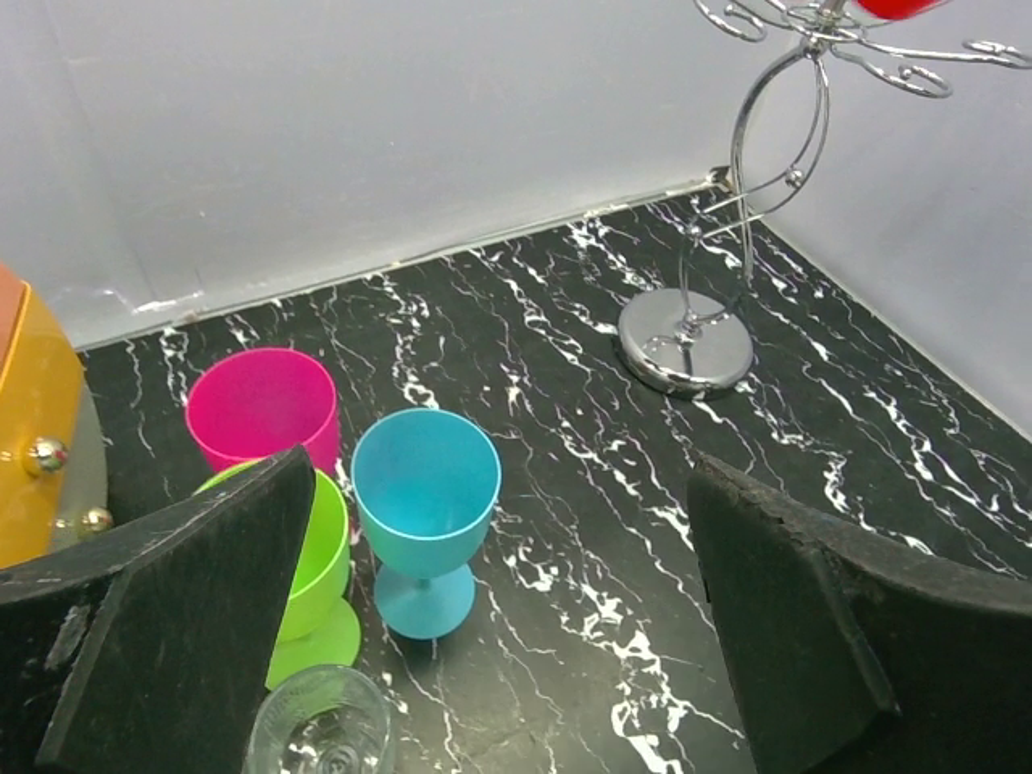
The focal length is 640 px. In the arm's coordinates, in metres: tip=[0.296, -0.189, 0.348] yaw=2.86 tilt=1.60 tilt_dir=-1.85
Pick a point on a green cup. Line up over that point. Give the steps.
Green cup: pixel (313, 616)
Spot straight below the gripper: (438, 769)
Error right in the picture ≈ -0.075 m
Error up in the picture ≈ 0.047 m
Picture right, in the arm's axes = (cos(yaw), sin(yaw)) = (cos(2.86), sin(2.86)) = (-0.961, 0.278)
Picture up, in the arm's axes = (-sin(yaw), cos(yaw)) = (-0.278, -0.961)
Move = error right · picture right + error up · picture up = -0.075 · (-0.961, 0.278) + 0.047 · (-0.278, -0.961) = (0.059, -0.066) m
Target = tip + move = (0.296, -0.189) + (0.059, -0.066) = (0.355, -0.255) m
Distance to move = √(0.059² + (-0.066)²) = 0.089 m
Lined up before the move (within 0.02 m)? 0.089 ≥ 0.02, so no
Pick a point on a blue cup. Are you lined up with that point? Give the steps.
Blue cup: pixel (424, 463)
Spot straight below the gripper: (438, 769)
Error right in the picture ≈ -0.025 m
Error up in the picture ≈ 0.144 m
Picture right, in the arm's axes = (cos(yaw), sin(yaw)) = (cos(2.86), sin(2.86)) = (-0.961, 0.278)
Picture up, in the arm's axes = (-sin(yaw), cos(yaw)) = (-0.278, -0.961)
Move = error right · picture right + error up · picture up = -0.025 · (-0.961, 0.278) + 0.144 · (-0.278, -0.961) = (-0.016, -0.145) m
Target = tip + move = (0.296, -0.189) + (-0.016, -0.145) = (0.280, -0.334) m
Distance to move = √((-0.016)² + (-0.145)²) = 0.146 m
Lined up (within 0.02 m)? 0.146 ≥ 0.02, so no
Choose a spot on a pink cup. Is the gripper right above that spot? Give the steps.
Pink cup: pixel (263, 402)
Spot straight below the gripper: (438, 769)
Error right in the picture ≈ -0.131 m
Error up in the picture ≈ 0.178 m
Picture right, in the arm's axes = (cos(yaw), sin(yaw)) = (cos(2.86), sin(2.86)) = (-0.961, 0.278)
Picture up, in the arm's axes = (-sin(yaw), cos(yaw)) = (-0.278, -0.961)
Move = error right · picture right + error up · picture up = -0.131 · (-0.961, 0.278) + 0.178 · (-0.278, -0.961) = (0.076, -0.207) m
Target = tip + move = (0.296, -0.189) + (0.076, -0.207) = (0.372, -0.396) m
Distance to move = √(0.076² + (-0.207)²) = 0.221 m
Lined up (within 0.02 m)? 0.221 ≥ 0.02, so no
